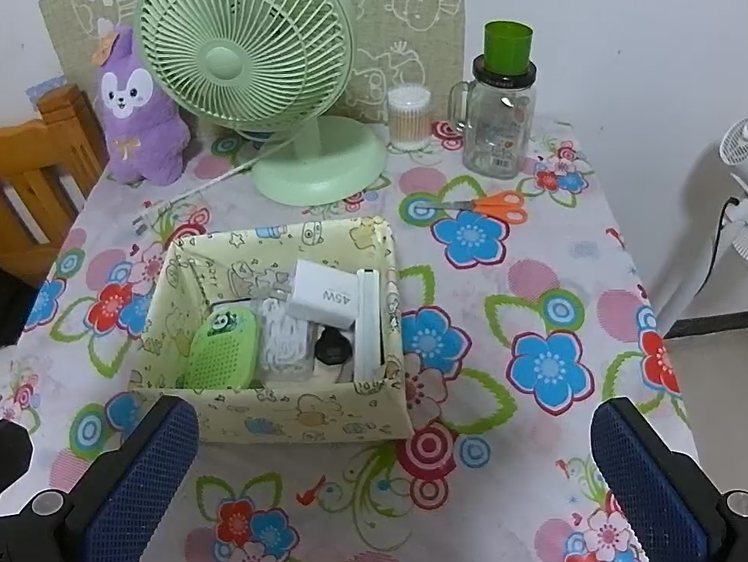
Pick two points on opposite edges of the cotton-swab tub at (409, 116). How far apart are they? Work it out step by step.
True size ≈ 8.7 cm
Edges: (408, 84), (408, 150)
Size in the image = 150 − 84 = 66 px
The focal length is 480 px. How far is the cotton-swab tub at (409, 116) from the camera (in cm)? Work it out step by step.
Distance = focal length × true size / size in the image = 480 × 8.7 / 66 = 63.3 cm
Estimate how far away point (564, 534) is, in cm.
30.5
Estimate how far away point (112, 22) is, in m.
0.513
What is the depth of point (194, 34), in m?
0.347
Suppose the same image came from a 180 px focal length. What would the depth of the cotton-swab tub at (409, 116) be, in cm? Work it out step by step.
Distance = focal length × true size / size in the image = 180 × 8.7 / 66 = 23.7 cm
